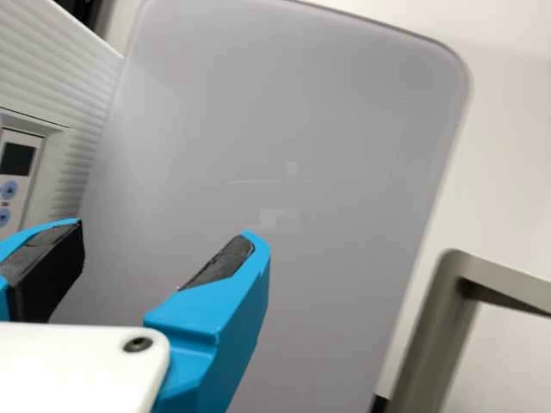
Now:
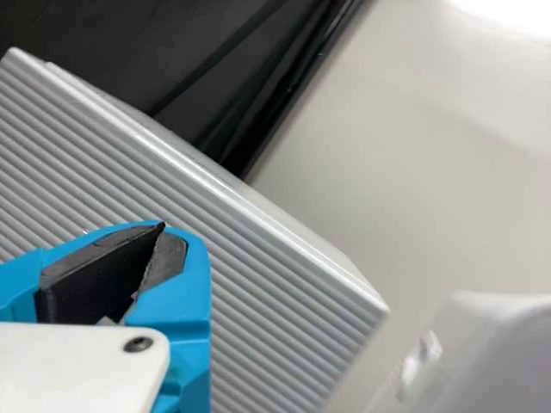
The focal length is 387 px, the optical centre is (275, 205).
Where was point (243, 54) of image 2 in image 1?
out of view
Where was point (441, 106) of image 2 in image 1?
out of view
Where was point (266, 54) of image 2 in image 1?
out of view
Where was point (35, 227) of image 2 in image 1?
out of view
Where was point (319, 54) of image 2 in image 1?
out of view
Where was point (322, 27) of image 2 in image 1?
out of view
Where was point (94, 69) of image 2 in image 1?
out of view
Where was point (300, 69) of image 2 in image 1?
out of view
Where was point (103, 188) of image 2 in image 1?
out of view
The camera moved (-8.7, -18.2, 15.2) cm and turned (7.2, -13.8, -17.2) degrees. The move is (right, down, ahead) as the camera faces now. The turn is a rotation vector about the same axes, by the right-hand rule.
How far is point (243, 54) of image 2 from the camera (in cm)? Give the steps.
In image 1: out of view, so can't triangulate
Estimated depth ≈ 80.8 cm
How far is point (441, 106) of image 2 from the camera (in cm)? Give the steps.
In image 1: out of view, so can't triangulate
Estimated depth ≈ 80.1 cm
